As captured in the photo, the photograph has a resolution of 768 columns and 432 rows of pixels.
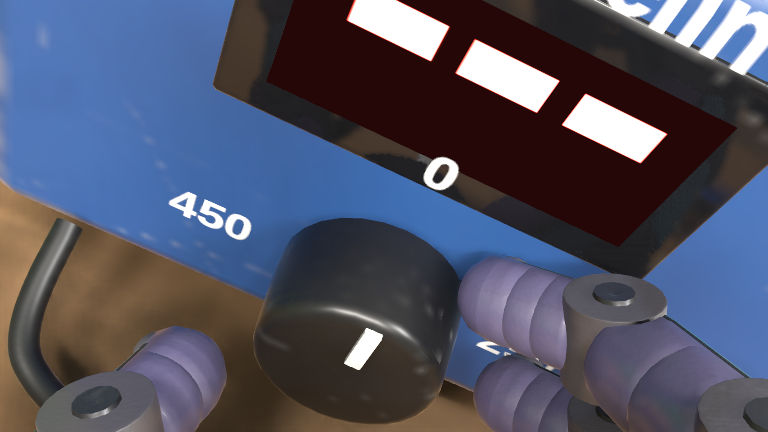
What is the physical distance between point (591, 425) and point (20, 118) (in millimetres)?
81

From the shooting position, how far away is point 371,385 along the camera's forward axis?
0.090m

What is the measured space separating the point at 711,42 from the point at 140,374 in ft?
0.223

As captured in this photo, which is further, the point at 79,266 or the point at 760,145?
the point at 79,266

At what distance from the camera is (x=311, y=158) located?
8.8cm

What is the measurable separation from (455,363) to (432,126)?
44 mm

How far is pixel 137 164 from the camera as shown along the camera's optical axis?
9.6 cm

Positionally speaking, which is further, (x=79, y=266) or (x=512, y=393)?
(x=79, y=266)

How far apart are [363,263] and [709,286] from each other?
0.042 metres

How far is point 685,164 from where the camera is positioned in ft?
0.248

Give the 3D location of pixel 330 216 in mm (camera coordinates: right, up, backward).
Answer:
(-7, 0, -94)

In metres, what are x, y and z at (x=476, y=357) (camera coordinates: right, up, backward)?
(0.014, -0.021, -0.108)

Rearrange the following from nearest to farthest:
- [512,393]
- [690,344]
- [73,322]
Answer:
1. [690,344]
2. [512,393]
3. [73,322]

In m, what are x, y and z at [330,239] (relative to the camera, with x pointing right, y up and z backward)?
(-0.007, -0.003, -0.090)

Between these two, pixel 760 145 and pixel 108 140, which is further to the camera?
pixel 108 140

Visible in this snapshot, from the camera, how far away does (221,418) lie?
0.110m

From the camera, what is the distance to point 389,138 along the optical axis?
0.082 m

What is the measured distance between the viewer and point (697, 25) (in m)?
0.066

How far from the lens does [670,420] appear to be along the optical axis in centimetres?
6.2

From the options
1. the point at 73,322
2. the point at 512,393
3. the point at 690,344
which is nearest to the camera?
the point at 690,344

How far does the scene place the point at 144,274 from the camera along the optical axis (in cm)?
12.1

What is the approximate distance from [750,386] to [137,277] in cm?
9.3
